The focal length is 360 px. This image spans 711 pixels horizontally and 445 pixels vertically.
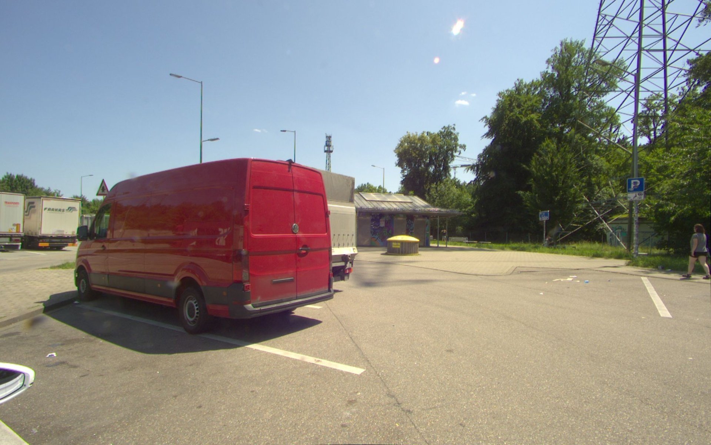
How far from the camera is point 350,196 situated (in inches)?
374

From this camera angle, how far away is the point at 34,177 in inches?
2749

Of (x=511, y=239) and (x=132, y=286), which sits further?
(x=511, y=239)

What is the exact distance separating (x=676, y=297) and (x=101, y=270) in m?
12.8

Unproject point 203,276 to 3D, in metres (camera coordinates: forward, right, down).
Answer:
(5.26, -2.21, 0.65)

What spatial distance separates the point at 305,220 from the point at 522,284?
7565 mm

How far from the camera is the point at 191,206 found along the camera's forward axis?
5605 millimetres

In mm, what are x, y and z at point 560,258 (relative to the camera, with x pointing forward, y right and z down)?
(20060, 11281, 1534)

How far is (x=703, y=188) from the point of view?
13681mm

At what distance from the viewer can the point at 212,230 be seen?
525cm

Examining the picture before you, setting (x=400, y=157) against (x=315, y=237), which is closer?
(x=315, y=237)

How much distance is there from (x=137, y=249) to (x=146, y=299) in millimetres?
884

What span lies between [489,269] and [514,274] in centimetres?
192

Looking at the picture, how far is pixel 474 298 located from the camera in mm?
8394

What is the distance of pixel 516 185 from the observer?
172 feet

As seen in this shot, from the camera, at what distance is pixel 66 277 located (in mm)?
10951

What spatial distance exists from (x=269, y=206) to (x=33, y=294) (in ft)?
22.4

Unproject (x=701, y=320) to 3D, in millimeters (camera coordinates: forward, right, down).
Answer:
(6166, 5865, 1490)

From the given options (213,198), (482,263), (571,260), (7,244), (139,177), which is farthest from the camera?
(7,244)

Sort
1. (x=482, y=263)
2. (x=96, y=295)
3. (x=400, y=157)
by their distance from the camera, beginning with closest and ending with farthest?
1. (x=96, y=295)
2. (x=482, y=263)
3. (x=400, y=157)

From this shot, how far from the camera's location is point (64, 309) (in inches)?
280

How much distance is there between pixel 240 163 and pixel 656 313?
766 cm

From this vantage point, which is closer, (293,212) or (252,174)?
(252,174)
